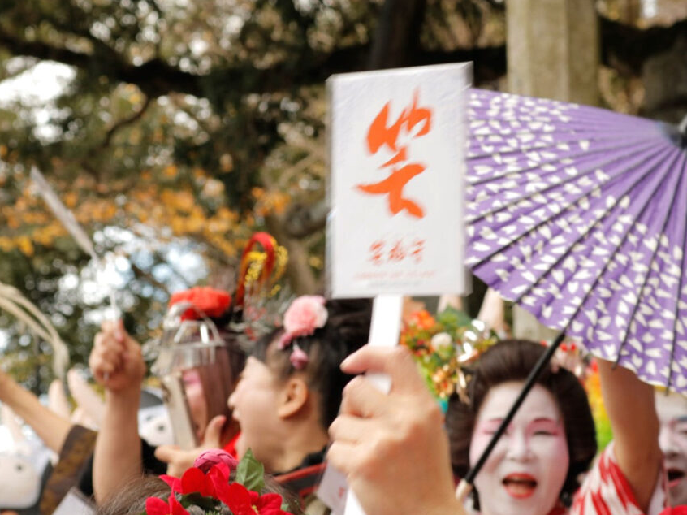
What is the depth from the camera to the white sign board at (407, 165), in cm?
109.4
